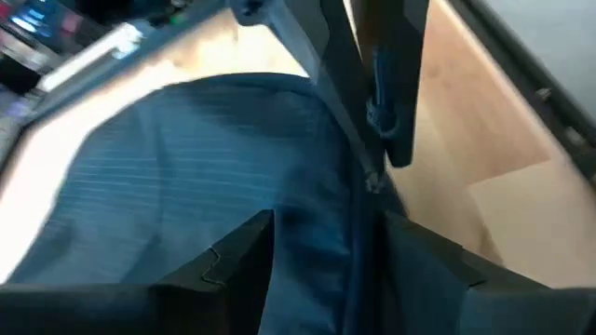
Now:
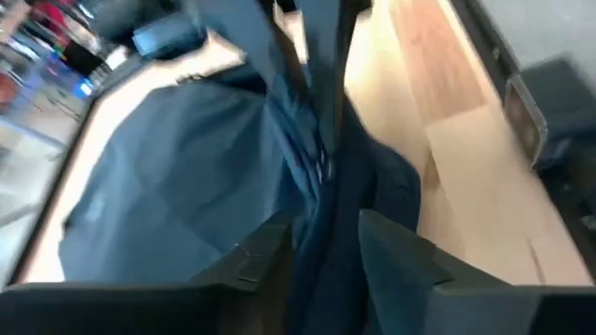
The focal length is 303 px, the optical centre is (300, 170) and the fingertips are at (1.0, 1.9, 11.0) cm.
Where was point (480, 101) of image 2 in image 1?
[538, 156]
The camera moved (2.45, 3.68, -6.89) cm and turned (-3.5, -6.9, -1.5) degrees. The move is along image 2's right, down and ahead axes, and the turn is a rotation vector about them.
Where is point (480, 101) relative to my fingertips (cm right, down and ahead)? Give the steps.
Same point in image 1: (538, 156)
Lens distortion: small
Corrected for the turn = (538, 156) rotated by (3.5, 6.9, 1.5) degrees = (605, 142)
Disparity in x = 605 − 480 = 125 px
Pixels from centre = 605 − 300 = 305 px
Depth = (focal length × move right − pixels from centre × move ahead) ÷ disparity = (303 × 2.45 − 305 × (-6.89)) ÷ 125 = (742.35 − (-2101.45)) ÷ 125 = 2843.8 ÷ 125 = 22.8 cm
Right of the camera ≈ 13.8 cm
Down from the camera ≈ -5.2 cm
From the fingertips = (right, down, depth) − fingertips = (13.8, -5.2, 22.8) − (1.0, 1.9, 11.0) = (12.8, -7.1, 11.8) cm
Between the fingers? no
